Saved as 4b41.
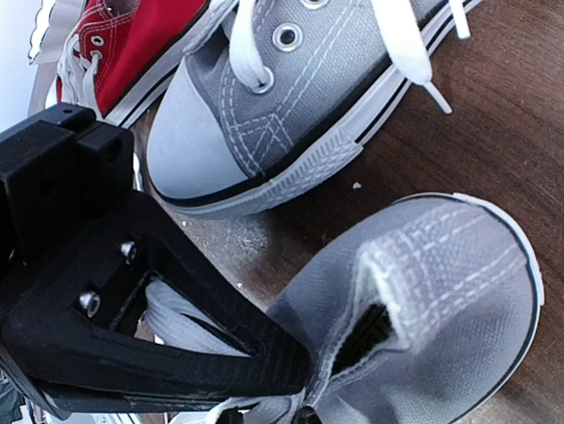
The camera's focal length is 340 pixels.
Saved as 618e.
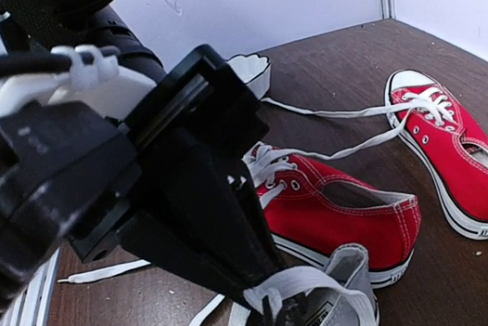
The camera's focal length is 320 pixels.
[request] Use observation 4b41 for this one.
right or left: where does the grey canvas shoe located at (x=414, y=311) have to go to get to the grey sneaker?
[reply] left
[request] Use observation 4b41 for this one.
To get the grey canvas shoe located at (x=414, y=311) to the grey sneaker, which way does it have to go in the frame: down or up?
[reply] up
